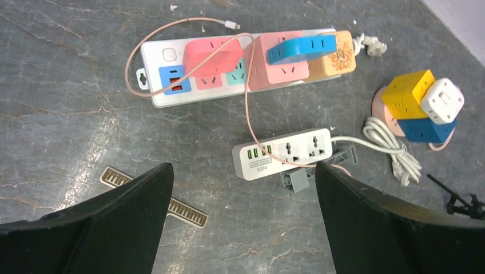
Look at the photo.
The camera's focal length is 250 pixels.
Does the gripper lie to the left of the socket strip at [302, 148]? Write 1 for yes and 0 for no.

1

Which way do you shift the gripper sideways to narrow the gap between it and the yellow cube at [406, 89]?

right

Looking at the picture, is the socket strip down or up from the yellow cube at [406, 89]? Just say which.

down

